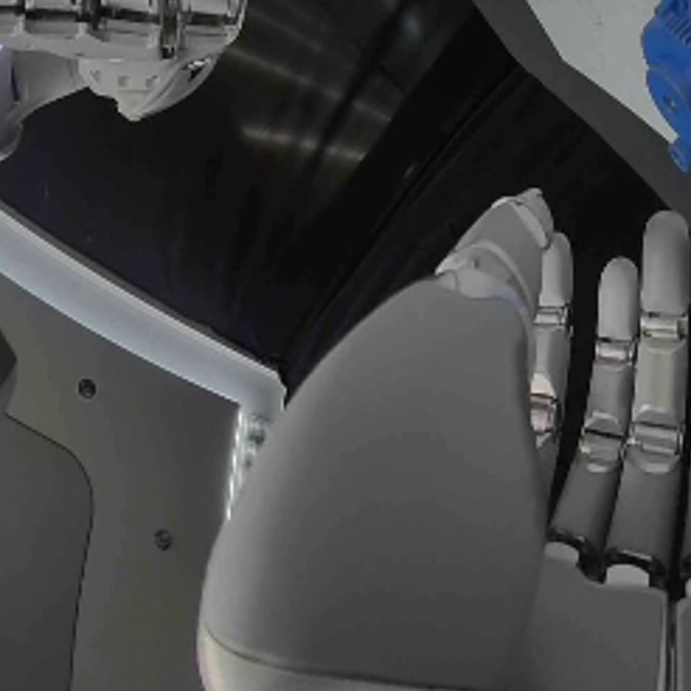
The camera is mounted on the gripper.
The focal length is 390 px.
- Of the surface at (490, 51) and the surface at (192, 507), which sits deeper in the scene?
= surface at (192, 507)
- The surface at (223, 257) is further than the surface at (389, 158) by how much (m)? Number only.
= 0.22
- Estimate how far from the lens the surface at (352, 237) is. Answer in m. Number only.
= 1.34
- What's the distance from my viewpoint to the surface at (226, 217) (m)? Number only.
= 1.24
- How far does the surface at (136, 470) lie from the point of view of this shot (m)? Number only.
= 1.20
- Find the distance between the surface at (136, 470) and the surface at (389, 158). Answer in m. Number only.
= 1.16
